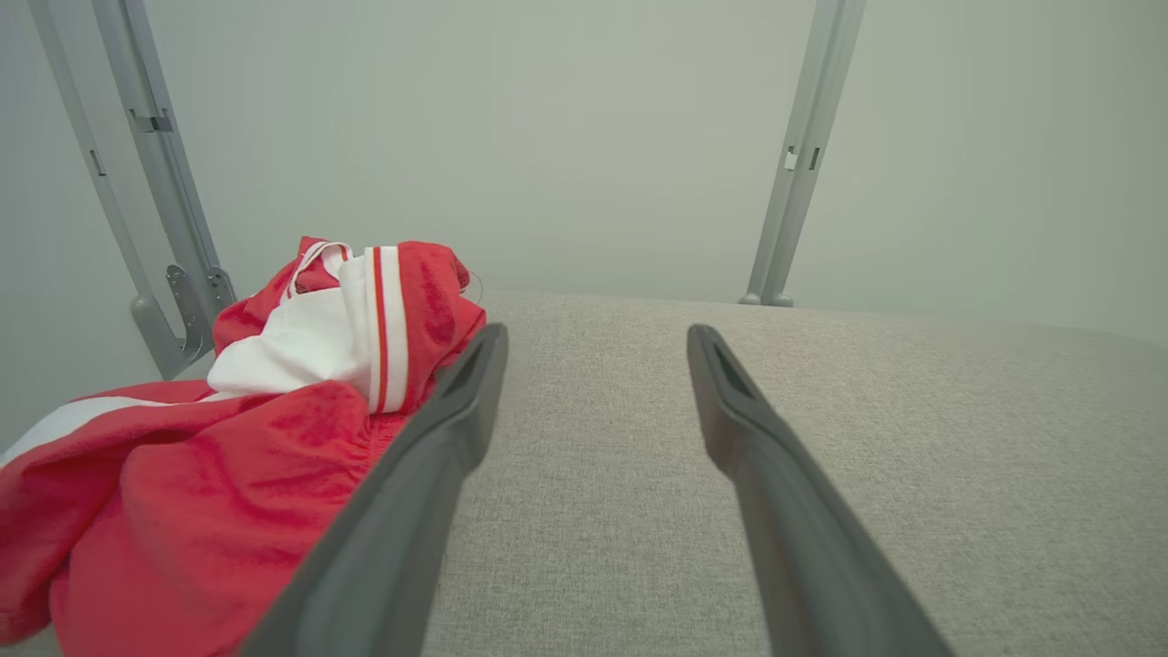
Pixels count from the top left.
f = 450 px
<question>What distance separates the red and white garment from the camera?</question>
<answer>161 millimetres</answer>
